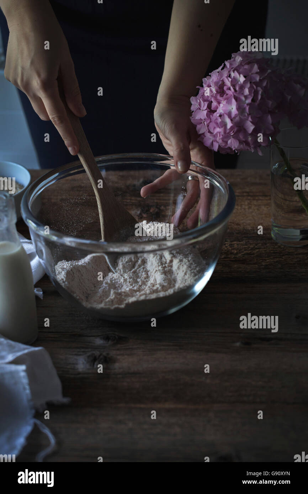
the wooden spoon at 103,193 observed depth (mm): 775
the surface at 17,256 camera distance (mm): 640
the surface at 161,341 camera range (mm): 684
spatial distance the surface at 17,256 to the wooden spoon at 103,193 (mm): 172
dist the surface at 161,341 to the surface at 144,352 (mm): 23
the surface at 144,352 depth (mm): 673
